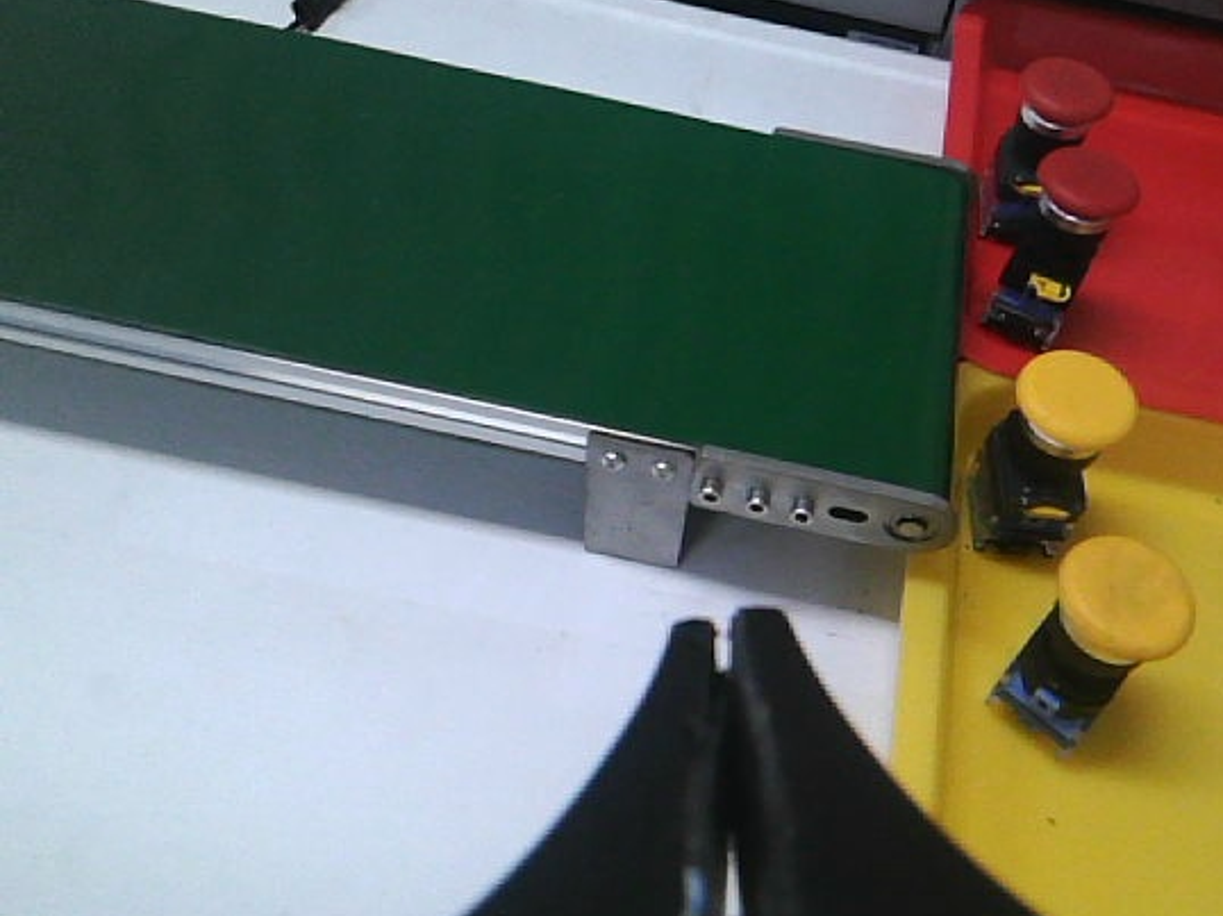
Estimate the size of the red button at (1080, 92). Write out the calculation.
True size ≈ 3.5 cm
Edges: (1024, 92), (1112, 92)
Size in the image = 1112 - 1024 = 88 px
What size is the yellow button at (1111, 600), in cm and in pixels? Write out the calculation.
True size ≈ 3.7 cm
Edges: (1060, 600), (1194, 600)
Size in the image = 1194 - 1060 = 134 px
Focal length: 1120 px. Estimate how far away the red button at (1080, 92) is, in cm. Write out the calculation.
Depth = focal length · true size / size in the image = 1120 · 3.5 / 88 = 44.5 cm
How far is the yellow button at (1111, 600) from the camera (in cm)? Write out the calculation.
Depth = focal length · true size / size in the image = 1120 · 3.7 / 134 = 30.9 cm
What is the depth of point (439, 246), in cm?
36.9
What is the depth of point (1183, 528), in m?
0.415
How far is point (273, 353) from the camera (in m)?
0.336
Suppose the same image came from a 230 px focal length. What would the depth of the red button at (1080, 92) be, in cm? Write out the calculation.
Depth = focal length · true size / size in the image = 230 · 3.5 / 88 = 9.1 cm
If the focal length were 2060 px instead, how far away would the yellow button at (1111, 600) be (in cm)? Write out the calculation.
Depth = focal length · true size / size in the image = 2060 · 3.7 / 134 = 56.9 cm
